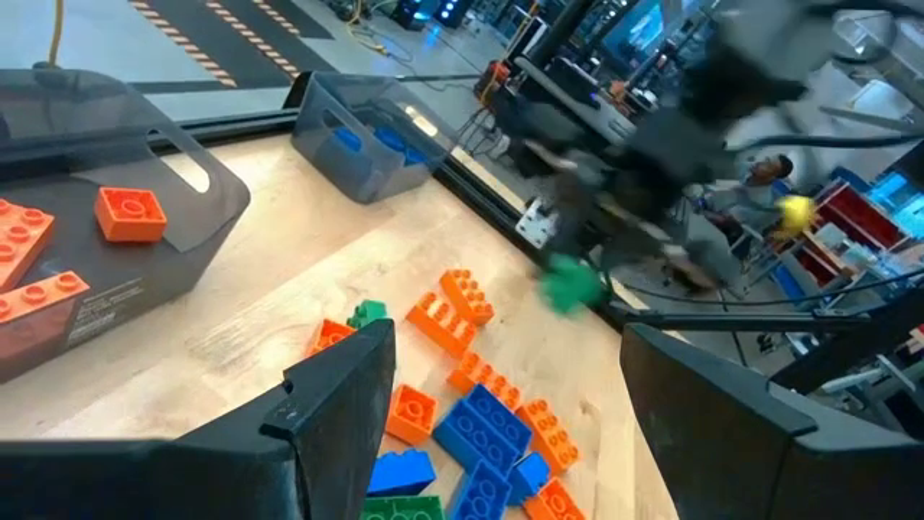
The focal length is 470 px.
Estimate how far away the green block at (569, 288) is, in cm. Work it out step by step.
Physical span ≈ 3.8 cm
Endpoints: (559, 312), (581, 262)
Span in the image = sqrt((581 - 559)^2 + (312 - 262)^2) = 55 px
Distance = focal length * physical span / span in the image = 470 * 3.8 / 55 = 32.5 cm
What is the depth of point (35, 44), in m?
1.628
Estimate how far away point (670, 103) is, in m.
0.330
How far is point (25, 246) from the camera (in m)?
0.259
